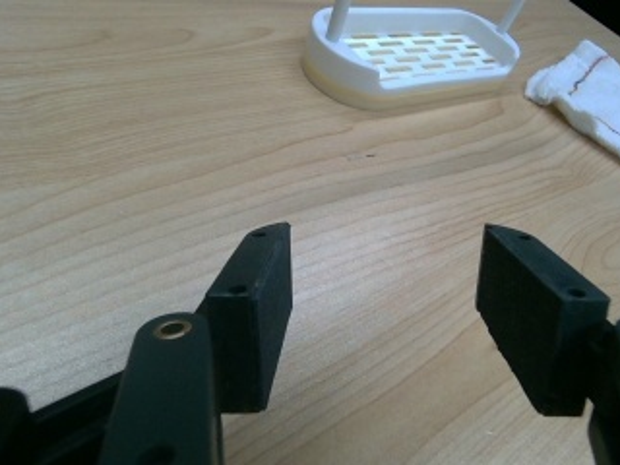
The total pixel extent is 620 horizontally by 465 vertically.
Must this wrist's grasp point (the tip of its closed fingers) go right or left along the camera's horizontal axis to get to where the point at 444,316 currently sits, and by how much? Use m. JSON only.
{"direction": "right", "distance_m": 0.034}

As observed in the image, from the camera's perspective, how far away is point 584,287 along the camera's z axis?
0.224ft

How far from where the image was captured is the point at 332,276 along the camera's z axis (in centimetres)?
16.3

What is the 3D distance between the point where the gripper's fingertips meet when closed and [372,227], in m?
0.073

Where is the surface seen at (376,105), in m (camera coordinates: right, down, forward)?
(0.038, -0.072, 0.235)

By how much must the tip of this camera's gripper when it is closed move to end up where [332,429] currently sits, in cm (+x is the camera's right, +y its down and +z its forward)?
(-1.3, 5.4, 1.8)

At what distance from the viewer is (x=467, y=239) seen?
193 mm

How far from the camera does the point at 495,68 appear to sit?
0.278m

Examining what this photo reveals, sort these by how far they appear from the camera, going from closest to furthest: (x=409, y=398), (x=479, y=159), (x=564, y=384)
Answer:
(x=564, y=384)
(x=409, y=398)
(x=479, y=159)

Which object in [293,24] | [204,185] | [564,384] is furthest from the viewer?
[293,24]

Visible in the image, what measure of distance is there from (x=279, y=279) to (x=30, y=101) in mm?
153

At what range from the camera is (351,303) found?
0.516 feet

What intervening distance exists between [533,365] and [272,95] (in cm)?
18.7

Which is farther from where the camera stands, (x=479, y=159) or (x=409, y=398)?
(x=479, y=159)

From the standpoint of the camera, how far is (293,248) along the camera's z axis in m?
0.167

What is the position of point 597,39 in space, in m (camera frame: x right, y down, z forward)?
(0.323, -0.217, 0.442)

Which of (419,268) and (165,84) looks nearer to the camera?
(419,268)

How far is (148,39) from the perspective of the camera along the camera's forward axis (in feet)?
0.742

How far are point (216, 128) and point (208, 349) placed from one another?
15.1cm

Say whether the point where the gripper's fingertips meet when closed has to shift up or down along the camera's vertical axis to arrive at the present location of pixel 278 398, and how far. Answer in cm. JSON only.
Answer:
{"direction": "down", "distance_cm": 4.5}

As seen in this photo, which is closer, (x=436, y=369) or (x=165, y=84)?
(x=436, y=369)

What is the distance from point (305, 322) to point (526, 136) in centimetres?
20.9

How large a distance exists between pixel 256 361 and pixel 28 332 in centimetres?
8.8

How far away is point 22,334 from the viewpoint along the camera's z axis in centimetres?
12.6

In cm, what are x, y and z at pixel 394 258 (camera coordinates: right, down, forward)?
(3.6, 1.1, 17.5)

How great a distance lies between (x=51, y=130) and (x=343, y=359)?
0.144 meters

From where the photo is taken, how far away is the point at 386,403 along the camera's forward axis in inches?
5.41
